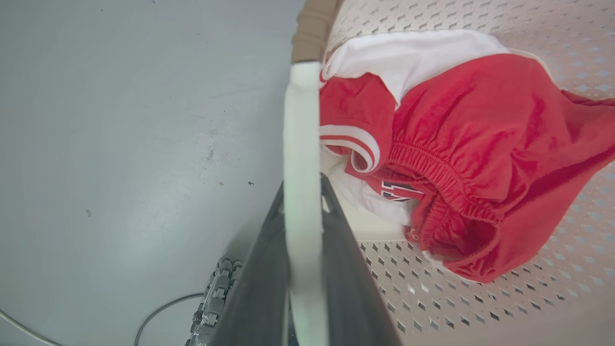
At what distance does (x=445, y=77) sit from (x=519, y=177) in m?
0.12

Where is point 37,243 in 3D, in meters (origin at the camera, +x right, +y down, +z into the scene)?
(-0.483, 0.126, 0.434)

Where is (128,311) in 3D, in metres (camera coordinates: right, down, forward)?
(-0.343, 0.267, 0.481)

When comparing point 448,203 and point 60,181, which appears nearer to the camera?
point 448,203

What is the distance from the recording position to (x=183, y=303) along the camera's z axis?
488 millimetres

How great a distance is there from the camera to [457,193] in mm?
216

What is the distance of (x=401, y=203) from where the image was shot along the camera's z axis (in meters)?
0.24

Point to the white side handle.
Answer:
(301, 121)

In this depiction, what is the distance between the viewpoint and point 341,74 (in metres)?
0.21

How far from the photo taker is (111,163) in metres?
0.41

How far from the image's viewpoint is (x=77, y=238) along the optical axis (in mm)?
439

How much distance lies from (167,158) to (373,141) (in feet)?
1.23

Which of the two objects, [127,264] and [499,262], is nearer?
[499,262]

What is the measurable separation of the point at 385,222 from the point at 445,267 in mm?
69

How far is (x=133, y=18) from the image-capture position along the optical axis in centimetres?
37.9

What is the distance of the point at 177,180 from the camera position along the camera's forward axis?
0.44 metres

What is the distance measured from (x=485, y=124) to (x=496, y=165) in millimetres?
37
